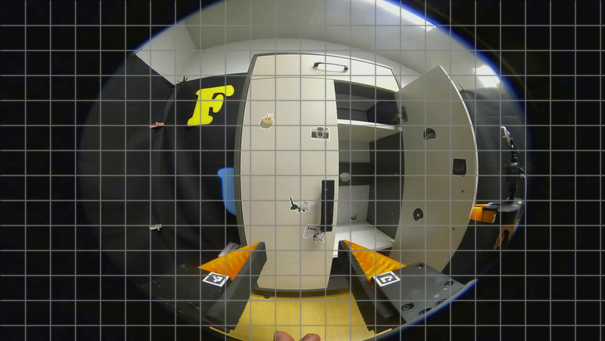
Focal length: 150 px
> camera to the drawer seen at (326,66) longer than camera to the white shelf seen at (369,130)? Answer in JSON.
{"result": false}
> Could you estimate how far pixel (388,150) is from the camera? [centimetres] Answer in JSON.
{"result_cm": 53.1}
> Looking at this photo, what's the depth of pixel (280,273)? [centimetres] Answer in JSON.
{"result_cm": 38.1}
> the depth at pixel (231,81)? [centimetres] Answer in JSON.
{"result_cm": 69.2}
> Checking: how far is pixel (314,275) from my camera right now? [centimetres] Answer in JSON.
{"result_cm": 39.3}
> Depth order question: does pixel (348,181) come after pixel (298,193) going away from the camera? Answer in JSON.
{"result": true}
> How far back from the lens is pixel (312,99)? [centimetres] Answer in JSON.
{"result_cm": 37.1}
